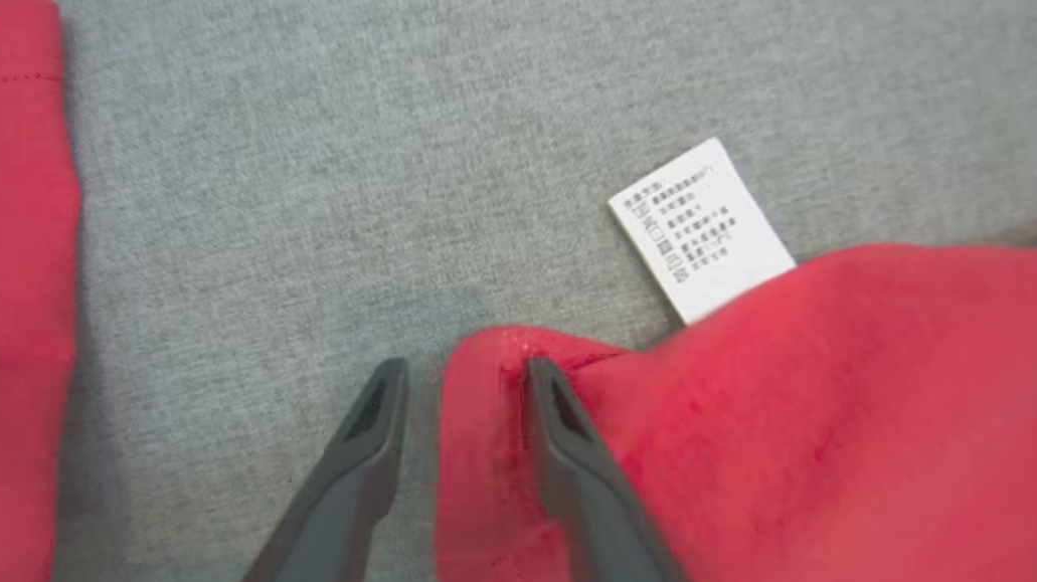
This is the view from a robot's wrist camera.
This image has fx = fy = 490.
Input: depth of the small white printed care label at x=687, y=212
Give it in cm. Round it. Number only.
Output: 10
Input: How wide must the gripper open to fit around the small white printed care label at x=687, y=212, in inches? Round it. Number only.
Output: 1
